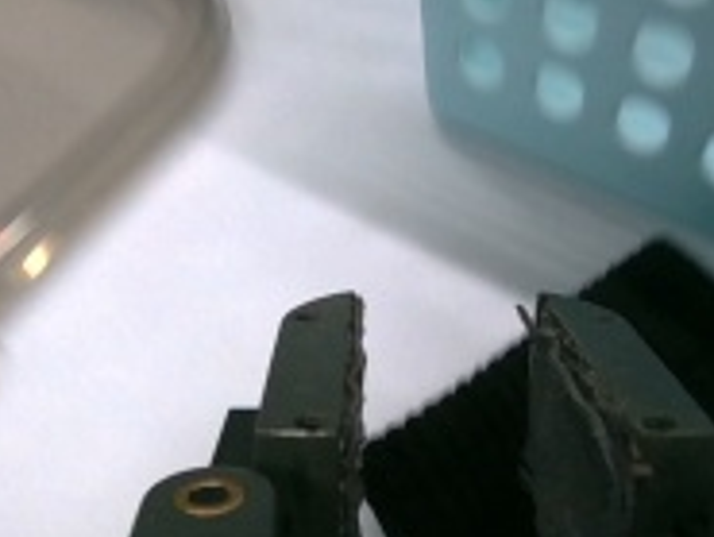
Compute the depth of pixel x=63, y=56 in camera coordinates.
[A] 29.3 inches
[B] 7.4 inches
[C] 14.7 inches
Answer: B
Please determine how far apart pixel x=573, y=44 and pixel x=252, y=44 are.
[A] 1.9 inches
[B] 1.1 inches
[C] 3.2 inches
Answer: C
Which is closer to where the photo was taken from, pixel x=573, y=44 or pixel x=225, y=164?
[A] pixel x=573, y=44
[B] pixel x=225, y=164
Answer: A
Do you think pixel x=252, y=44 or pixel x=133, y=434 is closer to the camera?
[A] pixel x=252, y=44
[B] pixel x=133, y=434
Answer: B
What is the direct line distance between pixel x=133, y=434 and pixel x=225, y=164?
[A] 12.4 inches
[B] 7.1 inches
[C] 2.3 inches
[D] 4.0 inches
Answer: C
